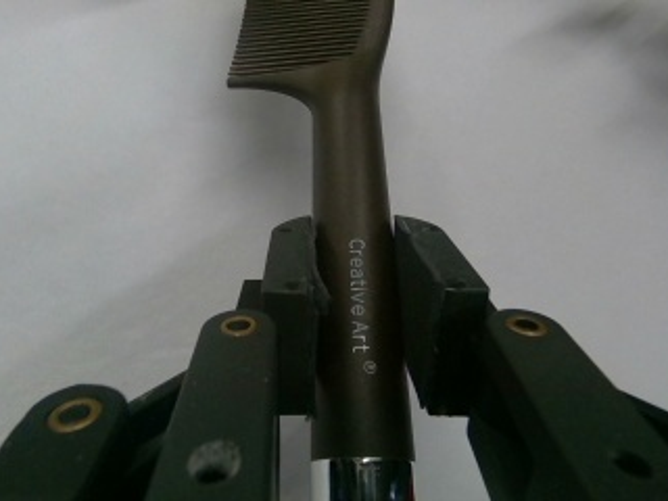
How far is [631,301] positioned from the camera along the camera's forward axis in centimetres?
18.5

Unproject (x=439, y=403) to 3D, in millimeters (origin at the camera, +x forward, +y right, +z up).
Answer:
(79, 18, -26)

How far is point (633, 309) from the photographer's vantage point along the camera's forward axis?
18.3 cm

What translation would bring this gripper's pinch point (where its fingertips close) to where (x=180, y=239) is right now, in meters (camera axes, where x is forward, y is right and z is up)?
(0.029, -0.052, 0.006)

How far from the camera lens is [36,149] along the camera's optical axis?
14.2 cm

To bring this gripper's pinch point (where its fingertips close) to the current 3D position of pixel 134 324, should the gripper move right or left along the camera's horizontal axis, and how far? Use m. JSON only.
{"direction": "left", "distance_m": 0.059}

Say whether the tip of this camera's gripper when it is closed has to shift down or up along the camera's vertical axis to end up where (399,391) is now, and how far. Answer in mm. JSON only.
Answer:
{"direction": "down", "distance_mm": 24}

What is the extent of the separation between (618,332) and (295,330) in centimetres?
15.1

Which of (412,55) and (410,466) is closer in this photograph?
(410,466)

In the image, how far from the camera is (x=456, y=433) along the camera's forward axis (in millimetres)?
133

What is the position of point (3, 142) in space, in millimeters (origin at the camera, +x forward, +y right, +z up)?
(139, -107, 35)

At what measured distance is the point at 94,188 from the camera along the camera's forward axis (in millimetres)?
141

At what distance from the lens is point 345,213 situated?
9.4cm

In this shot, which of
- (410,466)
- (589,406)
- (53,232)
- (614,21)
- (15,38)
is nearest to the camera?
(589,406)

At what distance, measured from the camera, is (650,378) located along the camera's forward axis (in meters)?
0.167

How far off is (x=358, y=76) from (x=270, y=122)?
0.069 m

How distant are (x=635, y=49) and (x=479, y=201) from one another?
0.215 meters

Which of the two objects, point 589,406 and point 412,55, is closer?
point 589,406

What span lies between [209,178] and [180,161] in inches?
0.48

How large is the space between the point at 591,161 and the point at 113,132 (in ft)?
0.710

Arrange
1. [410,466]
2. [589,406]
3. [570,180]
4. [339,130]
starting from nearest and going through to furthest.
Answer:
1. [589,406]
2. [410,466]
3. [339,130]
4. [570,180]

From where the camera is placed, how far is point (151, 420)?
6.5cm

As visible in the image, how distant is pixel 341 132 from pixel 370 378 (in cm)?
5.5

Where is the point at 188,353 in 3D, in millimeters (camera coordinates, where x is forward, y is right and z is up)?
(124, -41, -29)

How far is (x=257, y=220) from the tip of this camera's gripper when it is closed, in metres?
0.052

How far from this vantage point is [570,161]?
22.4 centimetres

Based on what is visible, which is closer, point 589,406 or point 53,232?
point 589,406
